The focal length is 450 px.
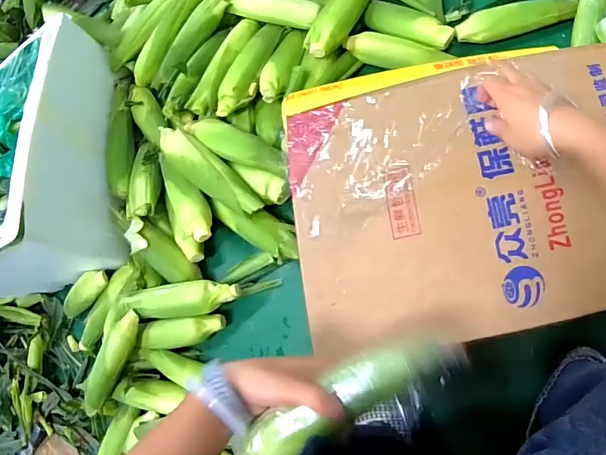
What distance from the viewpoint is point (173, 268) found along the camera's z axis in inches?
30.47

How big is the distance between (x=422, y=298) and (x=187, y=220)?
1.421 feet

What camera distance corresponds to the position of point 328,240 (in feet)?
1.574

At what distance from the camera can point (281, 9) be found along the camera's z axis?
77.4cm

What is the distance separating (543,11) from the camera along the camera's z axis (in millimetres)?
604

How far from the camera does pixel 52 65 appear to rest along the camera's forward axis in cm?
69.7

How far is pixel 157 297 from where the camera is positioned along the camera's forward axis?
716mm

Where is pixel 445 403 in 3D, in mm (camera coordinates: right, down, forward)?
(189, 249, 573)

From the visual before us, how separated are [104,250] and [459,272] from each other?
2.180 ft

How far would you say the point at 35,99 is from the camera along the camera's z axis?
0.663m

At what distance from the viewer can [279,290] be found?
2.371 feet

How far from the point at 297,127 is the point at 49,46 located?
0.565 meters

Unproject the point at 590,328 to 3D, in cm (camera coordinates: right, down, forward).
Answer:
(39.3, 14.5, 52.2)

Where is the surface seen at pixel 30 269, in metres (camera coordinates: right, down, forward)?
(-0.613, 0.085, 0.859)

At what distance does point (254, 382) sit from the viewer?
0.358m
